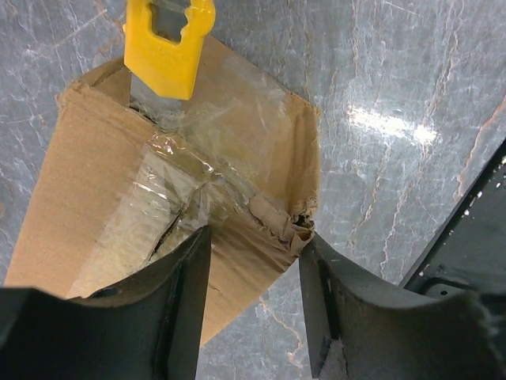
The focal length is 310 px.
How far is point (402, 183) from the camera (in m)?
0.26
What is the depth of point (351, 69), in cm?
21.8
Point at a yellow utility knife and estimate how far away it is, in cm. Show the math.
Location: (166, 31)
Endpoints: (124, 56), (199, 56)
Apparent span = 199 − 124 = 75 px
True span ≈ 2.4 cm
Distance = focal length × true span ÷ apparent span = 310 × 2.4 ÷ 75 = 9.9 cm
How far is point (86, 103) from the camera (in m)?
0.12
